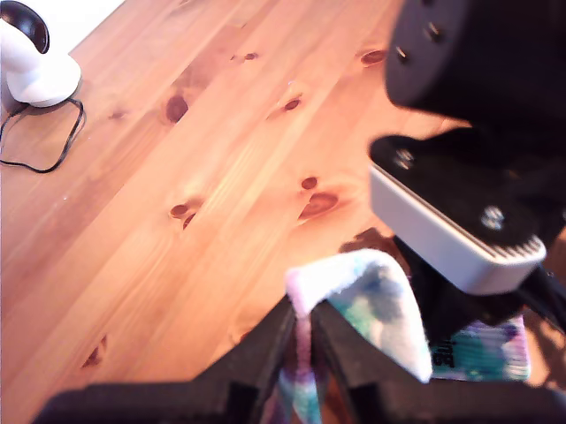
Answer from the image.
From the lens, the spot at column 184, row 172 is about 41.3 cm away.
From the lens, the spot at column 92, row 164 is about 43.9 cm away.
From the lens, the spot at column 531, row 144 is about 17.9 cm away.
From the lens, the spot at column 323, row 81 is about 44.4 cm away.
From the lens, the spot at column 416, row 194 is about 15.1 cm away.
